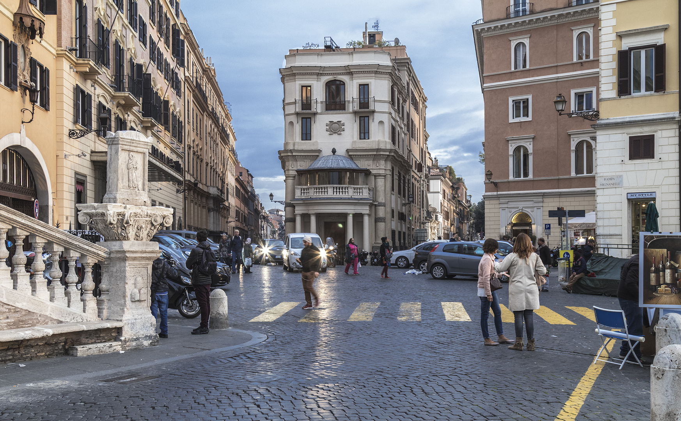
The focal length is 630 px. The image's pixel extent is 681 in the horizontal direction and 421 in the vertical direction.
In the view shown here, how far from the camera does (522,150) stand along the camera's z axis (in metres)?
39.3

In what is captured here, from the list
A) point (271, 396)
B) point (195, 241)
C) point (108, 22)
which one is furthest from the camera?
point (108, 22)

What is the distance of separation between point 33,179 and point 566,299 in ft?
60.0

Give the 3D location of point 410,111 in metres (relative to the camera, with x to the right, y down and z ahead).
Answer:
(7.43, -10.59, 67.50)

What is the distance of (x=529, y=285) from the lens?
29.8 ft

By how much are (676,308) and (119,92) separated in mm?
26901

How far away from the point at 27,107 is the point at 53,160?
2.64 meters

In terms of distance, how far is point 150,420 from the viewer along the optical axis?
5492 mm

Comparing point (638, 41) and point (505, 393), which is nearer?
point (505, 393)

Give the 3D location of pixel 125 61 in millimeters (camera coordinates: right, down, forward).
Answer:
(-10732, -7430, 31516)

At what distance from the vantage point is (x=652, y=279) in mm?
8102

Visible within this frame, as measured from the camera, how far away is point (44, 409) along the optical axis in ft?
19.0

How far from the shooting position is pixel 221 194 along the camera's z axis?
215 feet

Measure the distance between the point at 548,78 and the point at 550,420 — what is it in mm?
36307

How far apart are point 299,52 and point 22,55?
3583 centimetres

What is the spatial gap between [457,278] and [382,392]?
61.9ft

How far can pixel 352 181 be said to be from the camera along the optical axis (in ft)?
161

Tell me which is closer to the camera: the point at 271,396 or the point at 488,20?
the point at 271,396

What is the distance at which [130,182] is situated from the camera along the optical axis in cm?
908

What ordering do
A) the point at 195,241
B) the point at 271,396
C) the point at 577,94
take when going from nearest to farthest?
the point at 271,396, the point at 195,241, the point at 577,94

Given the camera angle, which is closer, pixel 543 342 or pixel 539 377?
pixel 539 377

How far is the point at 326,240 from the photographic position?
47156 mm

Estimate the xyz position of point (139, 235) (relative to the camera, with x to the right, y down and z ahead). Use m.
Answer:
(-2.88, 0.35, 9.05)
